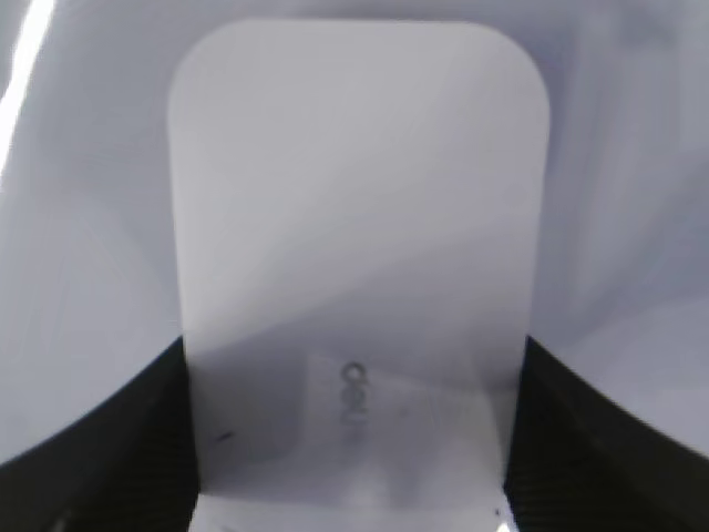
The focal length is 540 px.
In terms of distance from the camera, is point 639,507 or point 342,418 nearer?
point 639,507

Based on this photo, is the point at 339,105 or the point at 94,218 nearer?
the point at 339,105

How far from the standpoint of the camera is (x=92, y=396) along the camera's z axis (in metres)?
0.13

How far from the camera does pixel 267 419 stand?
101 millimetres

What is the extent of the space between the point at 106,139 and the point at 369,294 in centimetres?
5.9

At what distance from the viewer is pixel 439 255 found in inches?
3.55

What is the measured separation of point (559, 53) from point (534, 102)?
0.02m

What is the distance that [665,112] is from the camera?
99 mm

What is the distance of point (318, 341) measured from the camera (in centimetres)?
9.6

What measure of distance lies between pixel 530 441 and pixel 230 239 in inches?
2.43

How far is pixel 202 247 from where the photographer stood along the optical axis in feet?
0.30

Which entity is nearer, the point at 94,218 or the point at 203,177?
the point at 203,177

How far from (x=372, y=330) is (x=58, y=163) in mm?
71

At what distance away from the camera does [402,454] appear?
0.10 metres

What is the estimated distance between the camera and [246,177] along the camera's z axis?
87mm

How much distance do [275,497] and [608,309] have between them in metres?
0.08

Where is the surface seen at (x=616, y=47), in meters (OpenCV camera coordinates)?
(0.045, -0.035, 0.095)

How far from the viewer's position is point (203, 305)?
0.10m

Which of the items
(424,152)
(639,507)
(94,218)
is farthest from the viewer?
(94,218)

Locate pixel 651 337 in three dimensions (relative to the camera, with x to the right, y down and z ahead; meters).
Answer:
(0.063, 0.020, 0.117)

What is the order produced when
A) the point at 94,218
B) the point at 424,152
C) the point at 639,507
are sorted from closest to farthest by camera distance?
the point at 639,507
the point at 424,152
the point at 94,218

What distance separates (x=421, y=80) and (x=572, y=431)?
0.186 feet

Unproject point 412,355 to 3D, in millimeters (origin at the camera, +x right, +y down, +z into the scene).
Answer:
(10, 19, 96)
